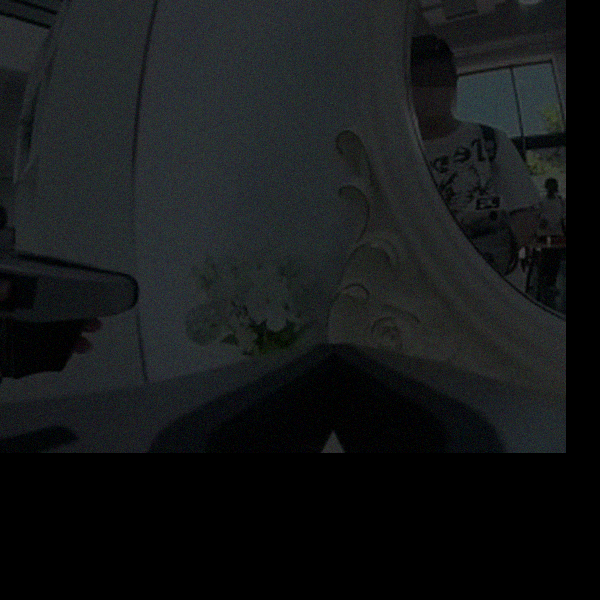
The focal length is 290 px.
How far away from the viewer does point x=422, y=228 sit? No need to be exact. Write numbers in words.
Ten inches.
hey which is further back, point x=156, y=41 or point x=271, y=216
Point x=156, y=41.
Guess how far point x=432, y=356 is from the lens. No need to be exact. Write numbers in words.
Ten inches.
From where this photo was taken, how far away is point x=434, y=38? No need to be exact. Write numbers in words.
Ten inches.
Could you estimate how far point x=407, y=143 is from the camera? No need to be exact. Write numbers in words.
Ten inches.
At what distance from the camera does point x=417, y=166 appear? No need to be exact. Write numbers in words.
Ten inches.
